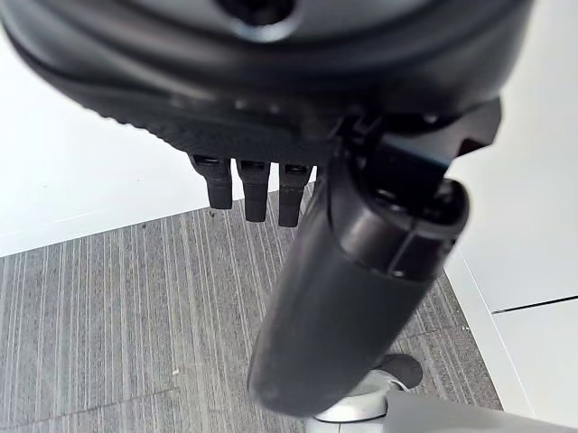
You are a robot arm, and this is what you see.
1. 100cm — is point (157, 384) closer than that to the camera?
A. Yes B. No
A.
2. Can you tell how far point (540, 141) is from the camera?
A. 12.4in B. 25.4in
A.
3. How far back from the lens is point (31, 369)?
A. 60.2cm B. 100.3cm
A.
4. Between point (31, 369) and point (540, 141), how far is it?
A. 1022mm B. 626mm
A.
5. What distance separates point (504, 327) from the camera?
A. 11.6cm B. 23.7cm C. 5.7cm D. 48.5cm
D.
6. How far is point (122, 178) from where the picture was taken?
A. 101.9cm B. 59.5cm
B.
